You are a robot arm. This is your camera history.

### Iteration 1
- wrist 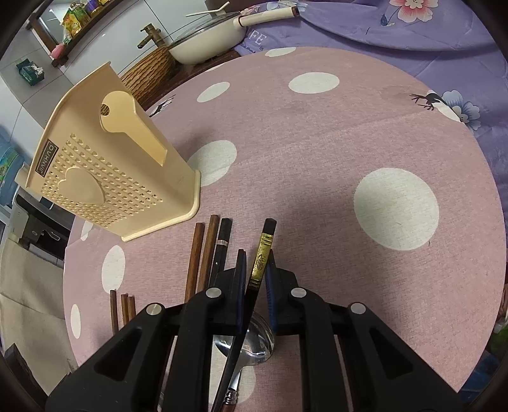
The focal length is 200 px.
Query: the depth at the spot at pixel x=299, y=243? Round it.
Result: 13 centimeters
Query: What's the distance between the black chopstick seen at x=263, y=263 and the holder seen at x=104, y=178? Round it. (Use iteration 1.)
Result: 13 centimeters
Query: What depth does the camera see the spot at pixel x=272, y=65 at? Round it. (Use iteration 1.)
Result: 29 centimeters

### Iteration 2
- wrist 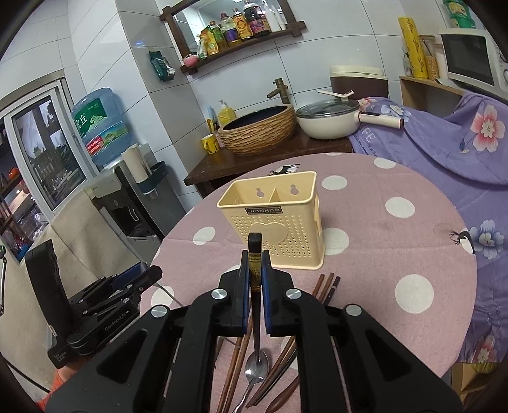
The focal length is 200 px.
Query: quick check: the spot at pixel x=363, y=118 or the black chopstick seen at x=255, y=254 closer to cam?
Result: the black chopstick seen at x=255, y=254
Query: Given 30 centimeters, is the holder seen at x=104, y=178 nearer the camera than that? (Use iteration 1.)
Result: yes
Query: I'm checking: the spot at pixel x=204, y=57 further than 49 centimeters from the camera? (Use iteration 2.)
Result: yes
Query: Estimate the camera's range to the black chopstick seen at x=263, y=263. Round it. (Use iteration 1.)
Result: 10 centimeters
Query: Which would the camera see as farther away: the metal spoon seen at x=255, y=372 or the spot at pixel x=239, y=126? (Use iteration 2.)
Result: the spot at pixel x=239, y=126
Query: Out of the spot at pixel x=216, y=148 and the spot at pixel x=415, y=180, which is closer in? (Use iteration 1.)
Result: the spot at pixel x=415, y=180
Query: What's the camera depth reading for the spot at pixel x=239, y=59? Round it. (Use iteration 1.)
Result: 38 centimeters
